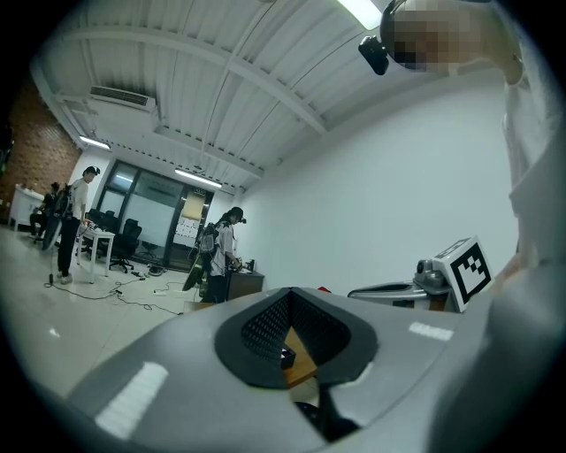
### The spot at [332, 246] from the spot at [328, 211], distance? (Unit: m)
Just about 0.348 meters.

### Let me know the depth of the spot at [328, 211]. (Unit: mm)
Somewhere near 1283 millimeters.

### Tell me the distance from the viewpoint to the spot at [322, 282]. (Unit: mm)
It's roughly 1119 millimeters from the lens.

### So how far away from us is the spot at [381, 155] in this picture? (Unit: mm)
The depth is 960 millimeters.

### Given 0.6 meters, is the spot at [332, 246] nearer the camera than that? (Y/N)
N

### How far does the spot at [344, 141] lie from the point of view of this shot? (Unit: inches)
52.3 inches or so.

